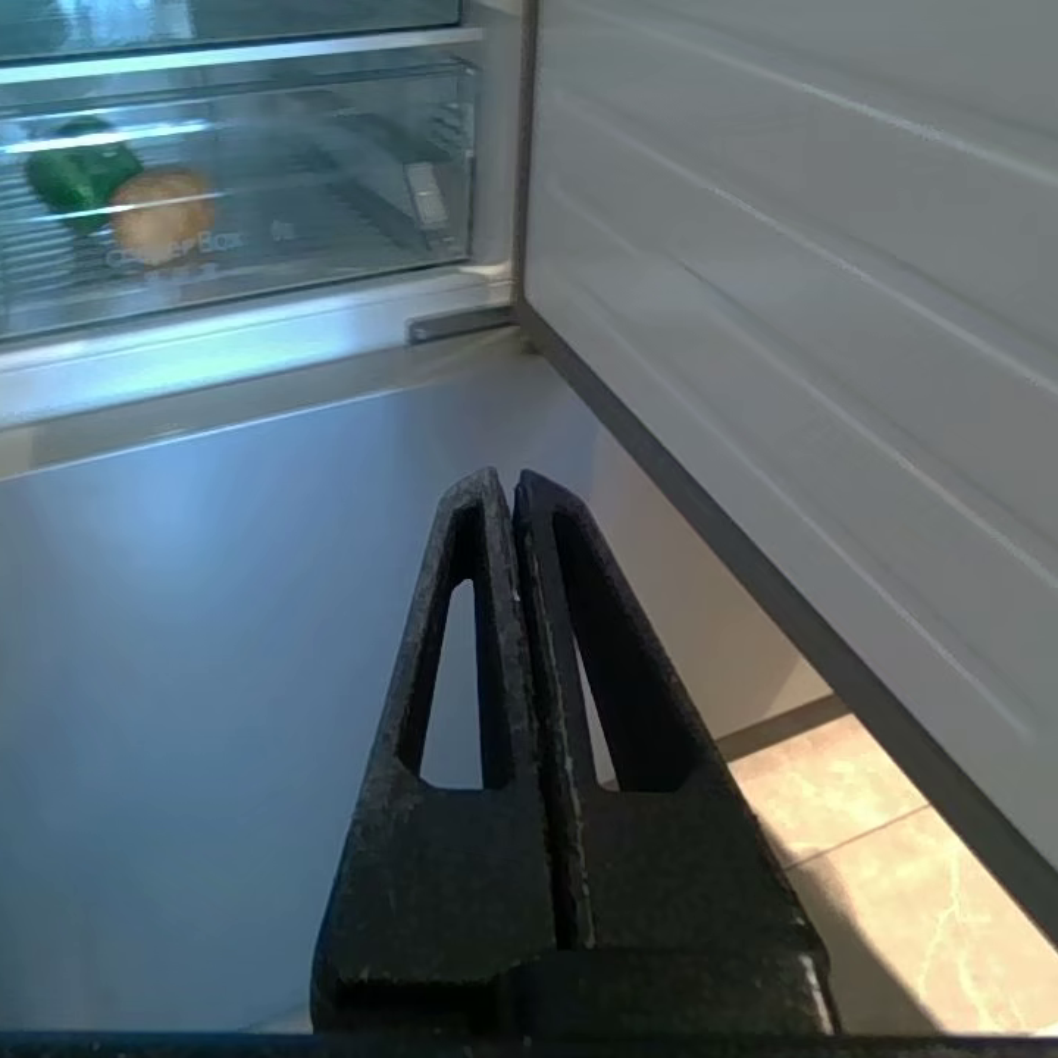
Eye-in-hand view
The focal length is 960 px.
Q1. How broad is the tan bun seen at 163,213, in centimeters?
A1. About 7.0 centimeters across.

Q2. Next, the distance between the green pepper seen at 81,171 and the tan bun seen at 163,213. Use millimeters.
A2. About 59 millimeters, straight-line.

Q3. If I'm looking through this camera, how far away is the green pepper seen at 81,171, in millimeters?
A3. I'd estimate 622 millimeters.

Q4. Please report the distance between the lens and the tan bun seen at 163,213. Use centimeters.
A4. Its depth is about 65.8 centimeters.

